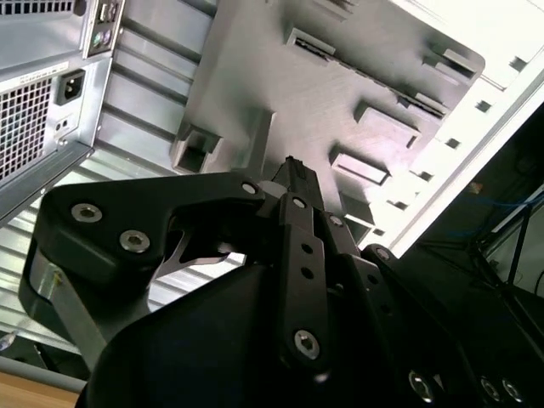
> How far is it from point (113, 212) over to point (320, 103)? (Unit: cm) Answer in JSON.
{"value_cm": 24.7}
> Estimate how far from the lens point (56, 95) is. (Unit: cm) Answer in JSON.
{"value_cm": 25.3}
> how far between point (53, 325) and point (518, 51)
(Unit: cm) Answer in JSON.
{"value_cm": 35.5}
> Distance of point (486, 125) from the lens? (Unit: cm) Answer in JSON.
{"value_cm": 30.7}
